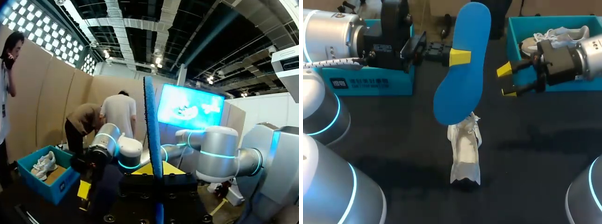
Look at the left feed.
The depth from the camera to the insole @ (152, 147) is 9 cm.
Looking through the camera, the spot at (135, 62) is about 748 cm away.
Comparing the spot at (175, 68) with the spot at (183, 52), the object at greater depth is the spot at (175, 68).
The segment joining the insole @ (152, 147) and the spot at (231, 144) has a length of 31 cm.
